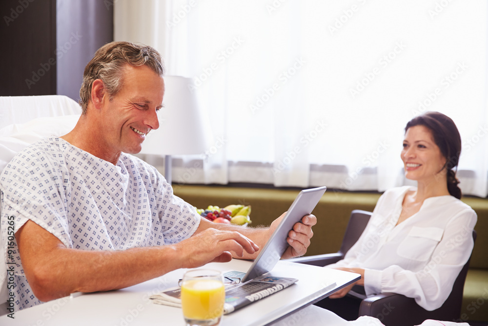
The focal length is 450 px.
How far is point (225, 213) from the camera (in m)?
2.163
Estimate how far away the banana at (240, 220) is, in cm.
216.8
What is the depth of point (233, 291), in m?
1.049
